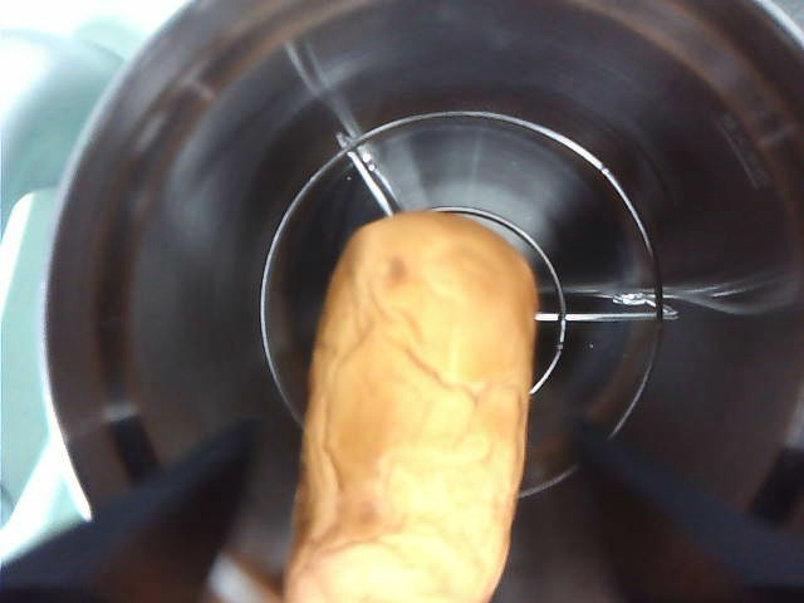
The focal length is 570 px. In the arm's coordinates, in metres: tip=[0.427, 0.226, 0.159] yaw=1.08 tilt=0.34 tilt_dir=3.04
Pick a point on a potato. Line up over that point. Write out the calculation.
Potato: at (421, 416)
Going straight down, the gripper lands at: (416, 436)
Error right in the image ≈ 0.002 m
Error up in the image ≈ 0.008 m
Image right, in the arm's axes = (cos(yaw), sin(yaw)) = (cos(1.08), sin(1.08)) = (0.471, 0.882)
Image up, in the arm's axes = (-sin(yaw), cos(yaw)) = (-0.882, 0.471)
Move = error right · image right + error up · image up = 0.002 · (0.471, 0.882) + 0.008 · (-0.882, 0.471) = (-0.006, 0.006) m
New position = tip + move = (0.427, 0.226) + (-0.006, 0.006) = (0.421, 0.232) m
Length of the move = √((-0.006)² + 0.006²) = 0.008 m
Lined up before the move (within 0.02 m)? 0.008 < 0.02, so yes
